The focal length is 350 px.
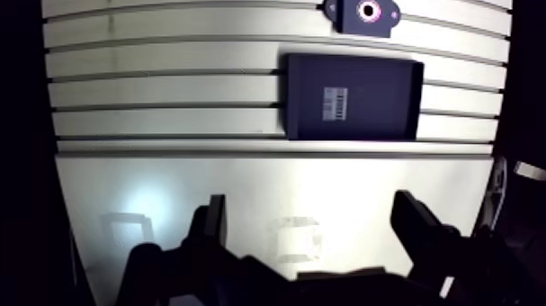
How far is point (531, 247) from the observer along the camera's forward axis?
197.0 centimetres

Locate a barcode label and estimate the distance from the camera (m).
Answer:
(336,102), 0.512 m

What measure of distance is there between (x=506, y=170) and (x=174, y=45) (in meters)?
0.655

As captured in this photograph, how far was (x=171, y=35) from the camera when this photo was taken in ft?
1.514

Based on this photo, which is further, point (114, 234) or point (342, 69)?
point (114, 234)

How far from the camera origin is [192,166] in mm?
526

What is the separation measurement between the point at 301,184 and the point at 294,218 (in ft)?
0.213

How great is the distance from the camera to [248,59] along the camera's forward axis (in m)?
0.486

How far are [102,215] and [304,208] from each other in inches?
13.79

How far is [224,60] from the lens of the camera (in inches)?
19.02

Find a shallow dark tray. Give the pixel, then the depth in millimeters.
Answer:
(383, 96), 514 millimeters

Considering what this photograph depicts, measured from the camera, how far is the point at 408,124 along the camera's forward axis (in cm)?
52.8

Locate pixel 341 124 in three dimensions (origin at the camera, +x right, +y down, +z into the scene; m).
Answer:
(0.105, -0.044, 0.525)

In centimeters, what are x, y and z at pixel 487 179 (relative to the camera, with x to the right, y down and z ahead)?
(42.4, 4.9, 58.2)

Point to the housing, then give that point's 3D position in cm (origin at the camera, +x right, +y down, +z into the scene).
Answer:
(362, 8), at (12.7, -20.3, 44.5)

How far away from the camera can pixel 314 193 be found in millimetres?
563

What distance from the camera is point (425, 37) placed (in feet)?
1.606

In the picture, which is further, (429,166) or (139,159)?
(429,166)

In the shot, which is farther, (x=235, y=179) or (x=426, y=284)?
(x=235, y=179)

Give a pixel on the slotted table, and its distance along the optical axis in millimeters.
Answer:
(167, 86), 489 millimeters

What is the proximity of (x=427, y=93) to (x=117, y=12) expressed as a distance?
504 millimetres
